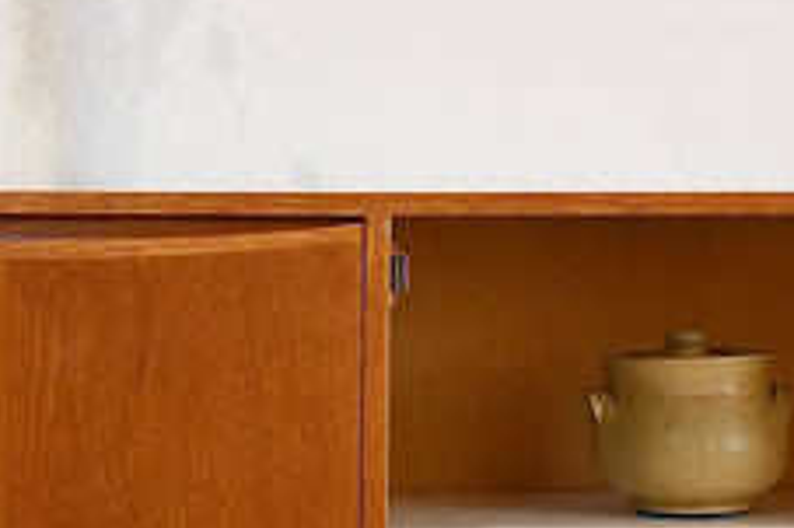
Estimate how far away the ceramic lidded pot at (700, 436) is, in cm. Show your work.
Endpoints: (590, 422), (791, 422)
True size ~ 16.8 cm
Size in the image = 791 - 590 = 201 px
Focal length ~ 2380 px
Depth = focal length * true size / size in the image = 2380 * 16.8 / 201 = 198.9 cm
